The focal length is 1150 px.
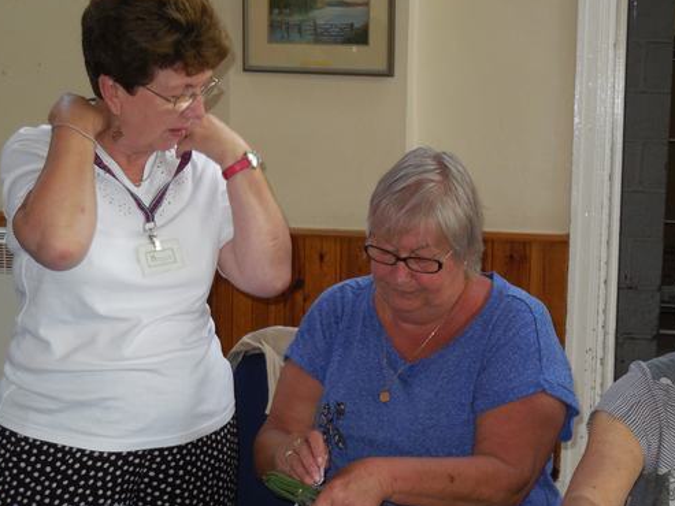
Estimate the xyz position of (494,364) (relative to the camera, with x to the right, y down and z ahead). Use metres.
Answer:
(0.26, 0.19, 1.90)

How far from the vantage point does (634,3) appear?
3922 mm

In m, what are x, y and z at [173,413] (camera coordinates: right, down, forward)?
(-0.27, 0.27, 1.90)

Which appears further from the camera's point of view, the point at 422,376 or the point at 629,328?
the point at 629,328

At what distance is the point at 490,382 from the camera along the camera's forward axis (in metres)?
1.90

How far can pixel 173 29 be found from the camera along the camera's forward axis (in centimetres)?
184

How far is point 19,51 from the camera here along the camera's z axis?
12.4ft

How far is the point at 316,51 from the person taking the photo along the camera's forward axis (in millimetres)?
3592

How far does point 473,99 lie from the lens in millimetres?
3641

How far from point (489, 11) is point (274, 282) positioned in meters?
1.80

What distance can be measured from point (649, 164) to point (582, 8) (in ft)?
2.42

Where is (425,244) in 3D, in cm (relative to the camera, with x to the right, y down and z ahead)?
(14, -1, 189)

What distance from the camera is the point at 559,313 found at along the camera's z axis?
12.1 feet

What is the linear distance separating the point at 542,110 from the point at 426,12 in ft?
1.57

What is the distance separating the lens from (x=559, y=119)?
3631mm

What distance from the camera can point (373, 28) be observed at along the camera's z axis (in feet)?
11.7

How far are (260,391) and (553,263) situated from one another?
1648mm

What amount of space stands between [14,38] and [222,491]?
225 centimetres

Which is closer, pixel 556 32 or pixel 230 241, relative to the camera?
pixel 230 241

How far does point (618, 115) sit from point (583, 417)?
1.00 metres

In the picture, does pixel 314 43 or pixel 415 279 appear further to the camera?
pixel 314 43
